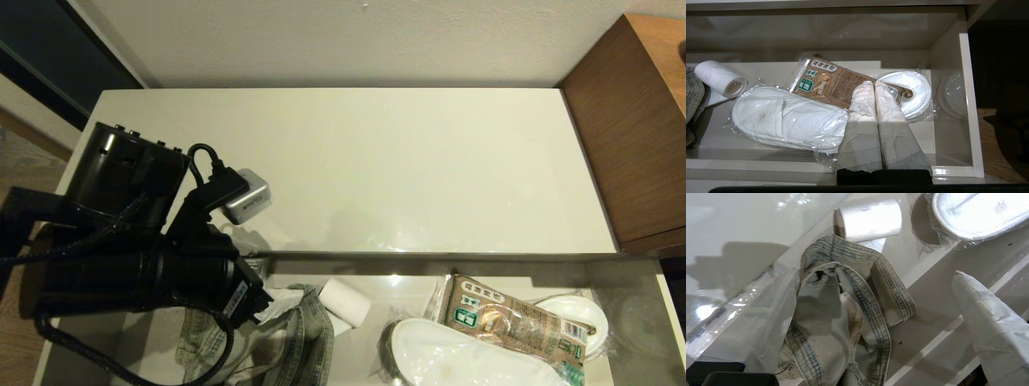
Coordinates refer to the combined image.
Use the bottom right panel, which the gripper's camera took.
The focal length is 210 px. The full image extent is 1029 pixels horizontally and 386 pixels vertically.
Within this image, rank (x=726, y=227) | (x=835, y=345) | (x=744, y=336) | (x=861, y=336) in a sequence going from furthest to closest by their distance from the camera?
(x=861, y=336) → (x=835, y=345) → (x=726, y=227) → (x=744, y=336)

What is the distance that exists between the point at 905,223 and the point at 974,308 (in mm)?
334

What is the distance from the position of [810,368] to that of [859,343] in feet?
0.433

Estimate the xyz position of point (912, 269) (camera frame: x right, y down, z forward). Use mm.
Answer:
(118, -43, 456)

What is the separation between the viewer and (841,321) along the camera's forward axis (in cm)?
32.0

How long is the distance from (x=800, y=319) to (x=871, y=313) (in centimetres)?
13.1

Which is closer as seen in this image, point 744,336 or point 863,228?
point 744,336

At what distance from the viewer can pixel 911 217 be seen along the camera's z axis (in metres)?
0.415

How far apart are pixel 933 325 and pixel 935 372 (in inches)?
3.12

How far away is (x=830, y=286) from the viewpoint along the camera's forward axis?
32.3cm

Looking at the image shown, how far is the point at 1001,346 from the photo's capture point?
9.4 centimetres

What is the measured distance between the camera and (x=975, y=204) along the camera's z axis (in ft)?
1.171

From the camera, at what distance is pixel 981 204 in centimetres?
35.7

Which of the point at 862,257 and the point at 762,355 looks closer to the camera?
the point at 762,355

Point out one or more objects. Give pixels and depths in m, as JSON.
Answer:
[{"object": "denim", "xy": [843, 303], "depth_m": 0.341}]

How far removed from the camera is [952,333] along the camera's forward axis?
0.336 meters

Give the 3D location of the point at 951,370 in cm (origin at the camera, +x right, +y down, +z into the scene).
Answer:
(13.2, 11.4, 29.8)

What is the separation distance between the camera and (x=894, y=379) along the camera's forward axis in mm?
334
